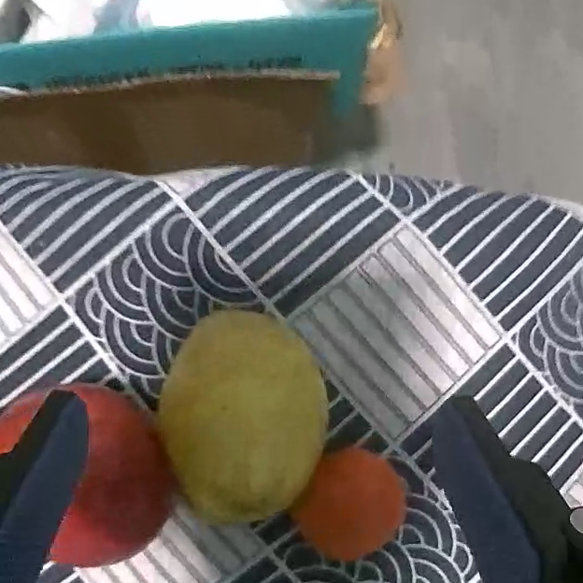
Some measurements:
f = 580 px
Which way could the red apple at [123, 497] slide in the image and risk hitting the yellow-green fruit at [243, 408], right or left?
Right.
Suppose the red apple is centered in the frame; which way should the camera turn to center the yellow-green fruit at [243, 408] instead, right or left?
Right.
